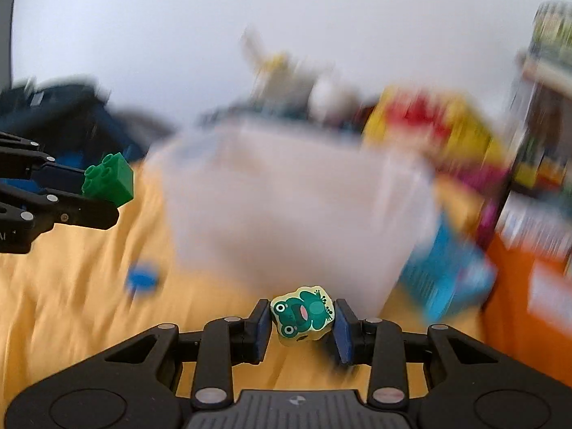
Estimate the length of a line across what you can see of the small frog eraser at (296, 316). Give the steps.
Physical span ≈ 2.6 cm
Endpoints: (275, 323), (333, 306)
Apparent span = √((333 − 275)² + (323 − 306)²) = 60 px
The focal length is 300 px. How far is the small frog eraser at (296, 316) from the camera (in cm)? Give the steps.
Depth = focal length × physical span / apparent span = 300 × 2.6 / 60 = 13.0 cm
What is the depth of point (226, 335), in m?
0.083
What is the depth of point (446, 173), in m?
0.440
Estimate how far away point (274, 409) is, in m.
0.052
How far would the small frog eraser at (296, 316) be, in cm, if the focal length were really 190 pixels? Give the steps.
Depth = focal length × physical span / apparent span = 190 × 2.6 / 60 = 8.2 cm
